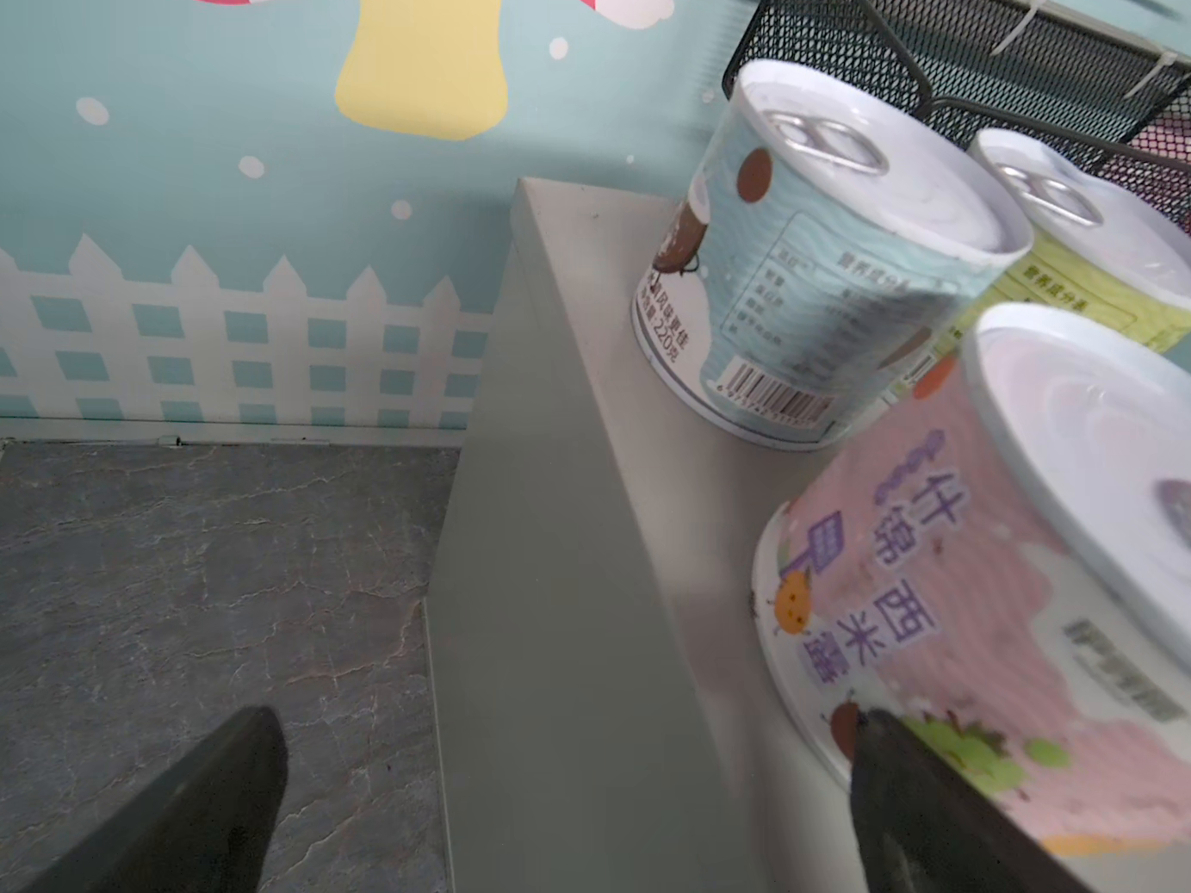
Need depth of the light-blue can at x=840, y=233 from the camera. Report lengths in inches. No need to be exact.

Around 5 in.

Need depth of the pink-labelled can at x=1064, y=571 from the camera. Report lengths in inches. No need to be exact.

Around 3 in.

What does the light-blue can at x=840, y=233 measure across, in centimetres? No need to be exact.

Around 6 cm.

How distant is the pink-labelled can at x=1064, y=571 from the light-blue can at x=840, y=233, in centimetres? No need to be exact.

Around 7 cm.

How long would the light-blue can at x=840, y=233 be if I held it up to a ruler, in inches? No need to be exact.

Around 4 in.

